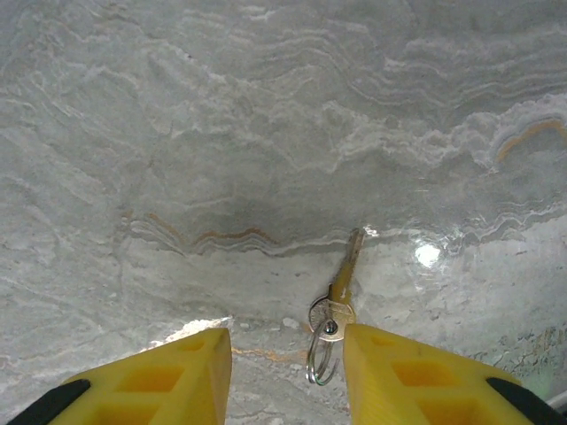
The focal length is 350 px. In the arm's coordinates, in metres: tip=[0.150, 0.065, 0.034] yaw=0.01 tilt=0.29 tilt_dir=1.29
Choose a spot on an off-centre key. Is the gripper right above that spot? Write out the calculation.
Off-centre key: pixel (339, 288)
Going straight down, the gripper lands at: (281, 303)
Error right in the picture ≈ 0.021 m
Error up in the picture ≈ 0.004 m
Picture right, in the arm's axes = (cos(yaw), sin(yaw)) = (cos(0.01), sin(0.01)) = (1.000, 0.010)
Picture up, in the arm's axes = (-sin(yaw), cos(yaw)) = (-0.010, 1.000)
Move = error right * picture right + error up * picture up = 0.021 * (1.000, 0.010) + 0.004 * (-0.010, 1.000) = (0.021, 0.004) m
Goal = tip + move = (0.150, 0.065) + (0.021, 0.004) = (0.171, 0.069) m
Distance to move = sqrt(0.021^2 + 0.004^2) = 0.021 m
Lined up (within 0.02 m)? 0.021 >= 0.02, so no
